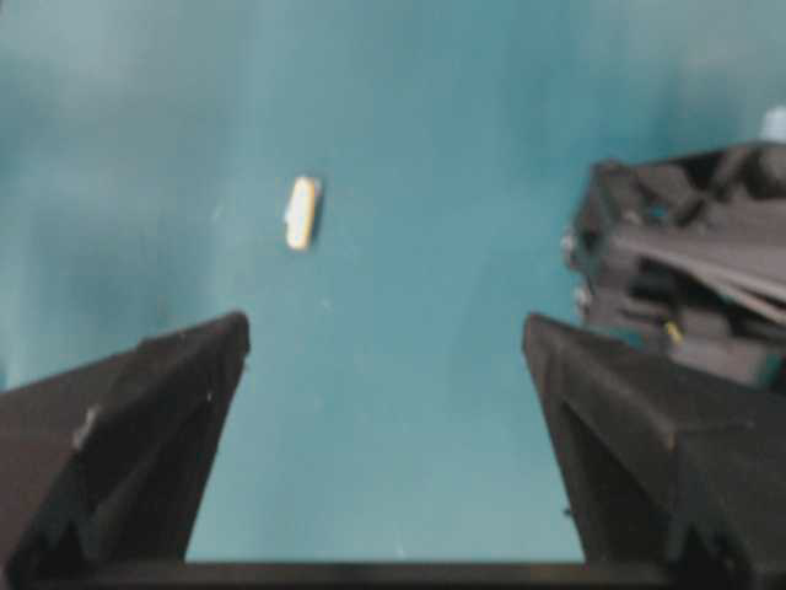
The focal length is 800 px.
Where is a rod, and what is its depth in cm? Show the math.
Pixel: (302, 213)
Edge pixels: (297, 251), (309, 176)
Apparent span = √((309 - 297)² + (251 - 176)²) = 76 px
Actual span ≈ 3.0 cm
Depth = focal length × actual span / apparent span = 800 × 3.0 / 76 = 31.6 cm
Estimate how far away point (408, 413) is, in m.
0.319
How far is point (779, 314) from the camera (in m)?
0.235
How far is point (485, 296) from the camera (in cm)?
31.9
